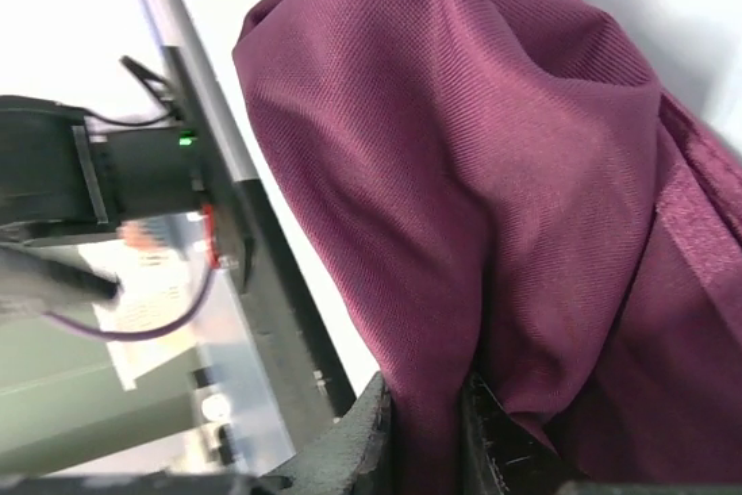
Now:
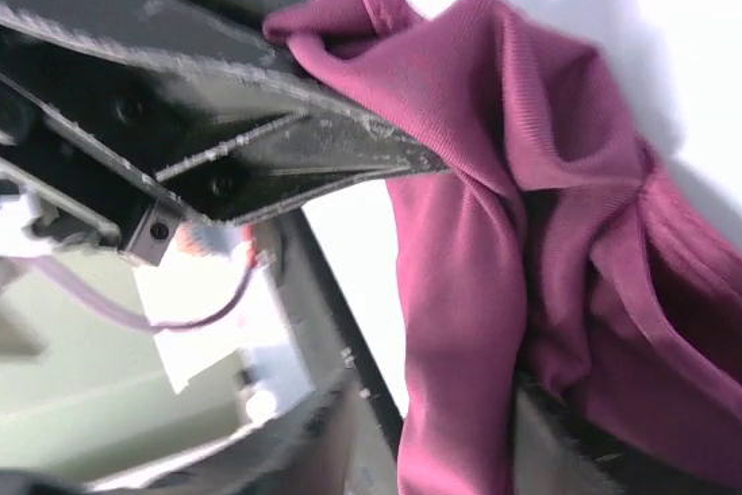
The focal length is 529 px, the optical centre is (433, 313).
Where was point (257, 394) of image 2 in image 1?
[214, 395]
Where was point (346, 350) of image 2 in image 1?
[317, 374]
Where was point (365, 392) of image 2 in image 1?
[338, 420]
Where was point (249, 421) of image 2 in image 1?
[204, 420]
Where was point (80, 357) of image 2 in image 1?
[19, 347]
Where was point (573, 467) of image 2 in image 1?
on the gripper
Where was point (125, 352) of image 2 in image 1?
[69, 342]
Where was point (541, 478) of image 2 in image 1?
on the gripper
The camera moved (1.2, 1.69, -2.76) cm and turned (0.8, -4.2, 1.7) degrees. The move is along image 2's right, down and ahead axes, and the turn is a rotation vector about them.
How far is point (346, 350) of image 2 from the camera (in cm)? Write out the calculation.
Match in image 1: (317, 374)
Lens distortion: small
Corrected for the turn = (317, 374) rotated by (-0.8, 4.2, -1.7) degrees = (359, 383)
Disparity in y = 383 − 350 = 33 px
Pixels from centre = 383 − 313 = 70 px
Depth = (focal length × move down − pixels from centre × move ahead) ÷ disparity = (529 × 1.69 − 70 × (-2.76)) ÷ 33 = (894.01 − (-193.2)) ÷ 33 = 1087.21 ÷ 33 = 32.9 cm
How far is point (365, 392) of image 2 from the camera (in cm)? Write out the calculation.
Match in image 1: (338, 420)
Lens distortion: small
Corrected for the turn = (338, 420) rotated by (-0.8, 4.2, -1.7) degrees = (381, 429)
Disparity in y = 429 − 392 = 37 px
Pixels from centre = 429 − 313 = 116 px
Depth = (focal length × move down − pixels from centre × move ahead) ÷ disparity = (529 × 1.69 − 116 × (-2.76)) ÷ 37 = (894.01 − (-320.16)) ÷ 37 = 1214.17 ÷ 37 = 32.8 cm
